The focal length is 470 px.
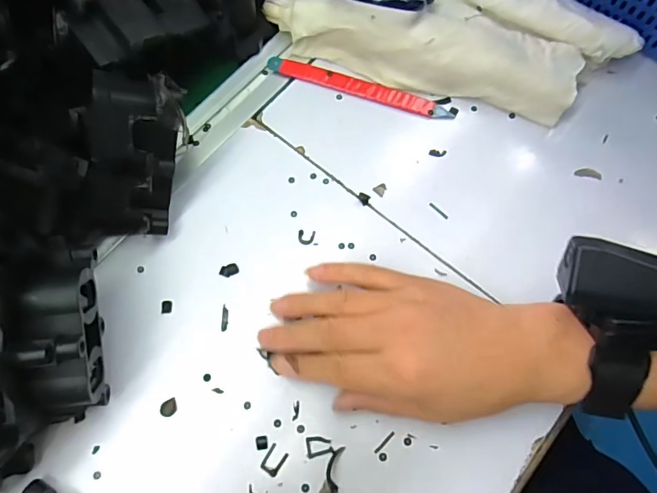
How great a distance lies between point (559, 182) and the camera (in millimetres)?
348

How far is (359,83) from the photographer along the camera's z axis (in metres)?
0.371

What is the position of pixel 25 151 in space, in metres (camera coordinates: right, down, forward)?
(-0.183, -0.057, 0.284)

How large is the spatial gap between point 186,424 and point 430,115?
0.920 feet

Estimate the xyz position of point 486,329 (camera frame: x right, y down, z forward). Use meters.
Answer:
(0.088, 0.046, 0.262)

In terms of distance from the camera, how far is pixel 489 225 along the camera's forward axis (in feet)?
1.103

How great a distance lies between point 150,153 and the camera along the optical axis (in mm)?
290

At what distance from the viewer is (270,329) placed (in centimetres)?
29.6

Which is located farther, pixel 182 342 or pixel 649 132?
pixel 649 132

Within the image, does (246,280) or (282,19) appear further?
(282,19)

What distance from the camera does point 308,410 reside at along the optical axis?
0.298 meters

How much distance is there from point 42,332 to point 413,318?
0.201 m

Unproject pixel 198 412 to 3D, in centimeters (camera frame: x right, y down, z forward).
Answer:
(-8.3, 10.6, 29.8)

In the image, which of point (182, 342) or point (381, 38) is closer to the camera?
point (182, 342)

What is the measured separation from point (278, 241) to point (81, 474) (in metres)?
0.189

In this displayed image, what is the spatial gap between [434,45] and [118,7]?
0.728ft

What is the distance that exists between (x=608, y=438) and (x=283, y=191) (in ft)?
1.161

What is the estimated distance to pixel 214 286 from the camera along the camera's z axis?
0.323m

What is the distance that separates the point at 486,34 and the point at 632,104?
0.426 feet

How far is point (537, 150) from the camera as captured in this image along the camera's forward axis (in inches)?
14.02

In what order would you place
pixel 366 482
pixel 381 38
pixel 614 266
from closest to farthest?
pixel 614 266
pixel 366 482
pixel 381 38

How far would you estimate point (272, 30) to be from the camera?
15.26 inches

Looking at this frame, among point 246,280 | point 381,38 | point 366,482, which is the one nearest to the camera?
point 366,482
